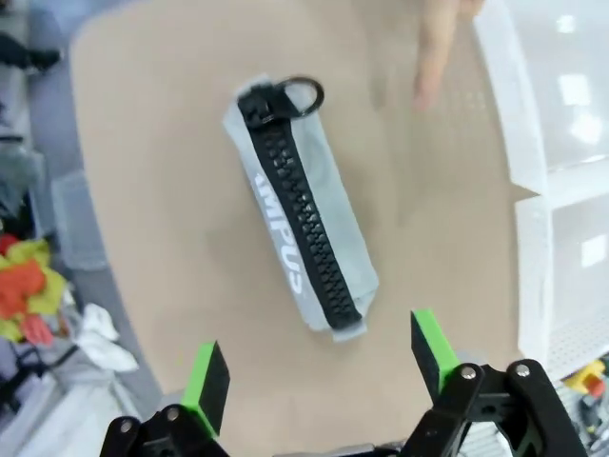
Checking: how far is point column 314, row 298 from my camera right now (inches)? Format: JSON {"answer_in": 10.3}
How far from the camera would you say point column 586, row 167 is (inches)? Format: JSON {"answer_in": 12.0}
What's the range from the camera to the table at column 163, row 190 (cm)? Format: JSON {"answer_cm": 31.8}
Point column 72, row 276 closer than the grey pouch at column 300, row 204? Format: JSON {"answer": false}
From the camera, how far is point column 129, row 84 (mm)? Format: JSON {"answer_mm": 294}
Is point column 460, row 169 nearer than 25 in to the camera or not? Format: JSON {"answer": true}
